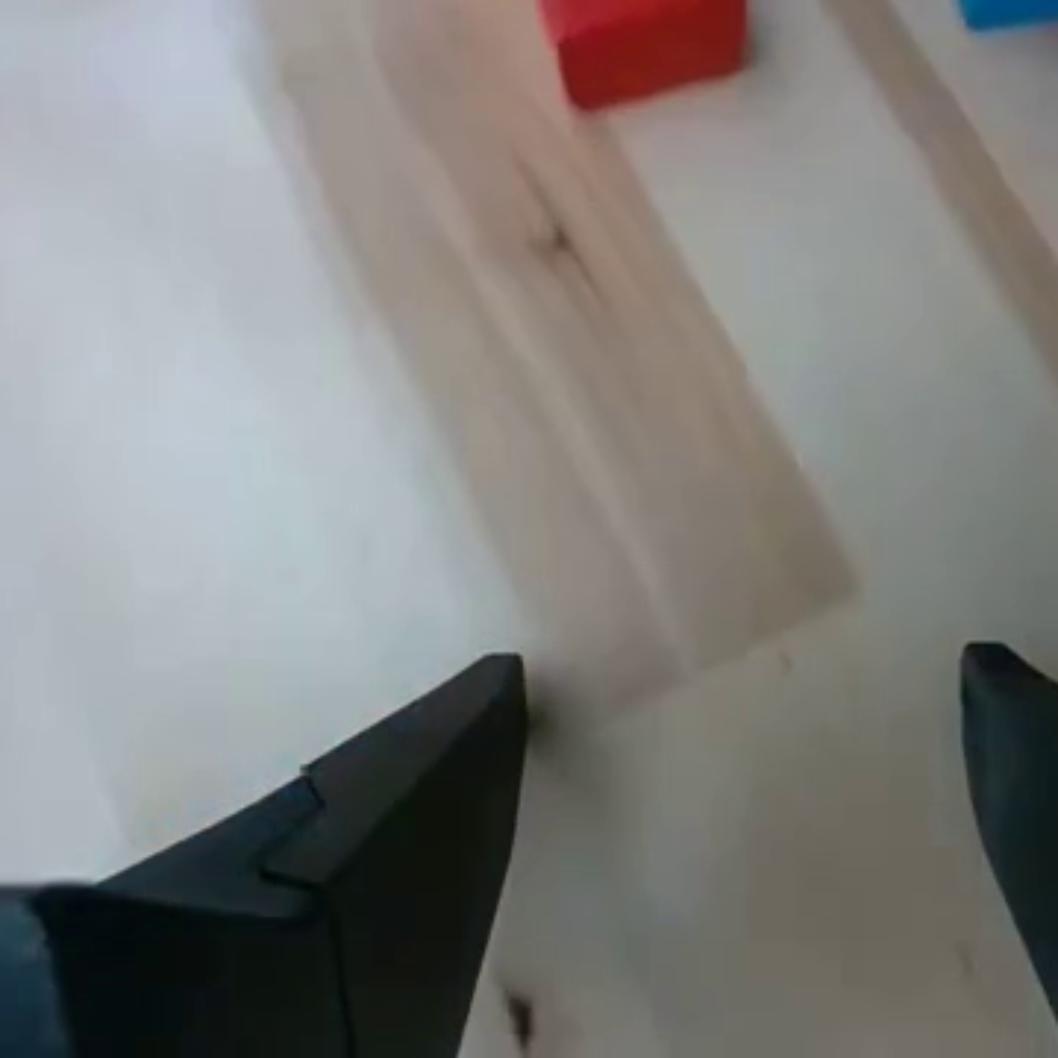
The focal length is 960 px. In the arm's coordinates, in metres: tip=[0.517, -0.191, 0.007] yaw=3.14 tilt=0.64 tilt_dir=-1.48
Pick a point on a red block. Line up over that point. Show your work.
Red block: pixel (636, 45)
Spot straight below the gripper: (749, 705)
Offset right in the picture: about -0.011 m
Offset up in the picture: about 0.072 m
Picture right, in the arm's axes = (cos(yaw), sin(yaw)) = (cos(3.14), sin(3.14)) = (-1.000, 0.002)
Picture up, in the arm's axes = (-sin(yaw), cos(yaw)) = (-0.002, -1.000)
Move = offset right * picture right + offset up * picture up = -0.011 * (-1.000, 0.002) + 0.072 * (-0.002, -1.000) = (0.011, -0.072) m
Goal = tip + move = (0.517, -0.191) + (0.011, -0.072) = (0.528, -0.263) m
Distance to move = sqrt(0.011^2 + (-0.072)^2) = 0.073 m
Lined up before the move (within 0.02 m)? 0.073 >= 0.02, so no
